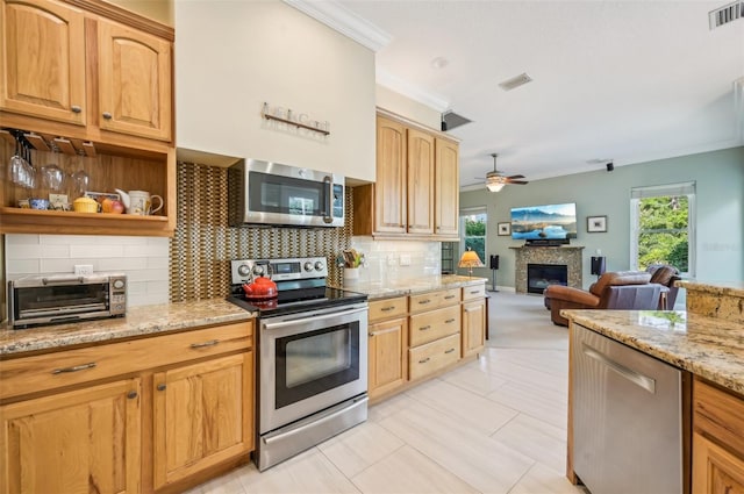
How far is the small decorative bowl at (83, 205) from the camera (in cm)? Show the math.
Endpoints: (72, 205), (98, 205)
Actual size ≈ 13.4 cm
Apparent size = 98 - 72 = 26 px
Focal length ≈ 310 px
Depth = focal length · actual size / apparent size = 310 · 13.4 / 26 = 159.8 cm
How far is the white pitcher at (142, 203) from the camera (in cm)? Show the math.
Endpoints: (120, 199), (164, 202)
Actual size ≈ 25.3 cm
Apparent size = √((164 - 120)² + (202 - 199)²) = 44 px
Depth = focal length · actual size / apparent size = 310 · 25.3 / 44 = 178.2 cm
